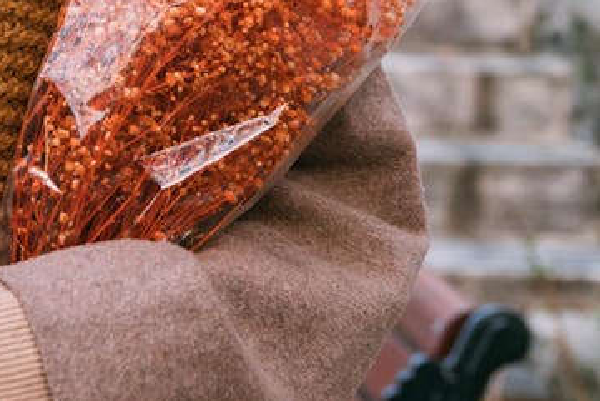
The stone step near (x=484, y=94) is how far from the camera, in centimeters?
346.6 cm.

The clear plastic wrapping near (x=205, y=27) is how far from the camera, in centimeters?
101.3 cm.

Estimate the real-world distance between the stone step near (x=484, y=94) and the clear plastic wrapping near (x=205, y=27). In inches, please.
99.9 in.

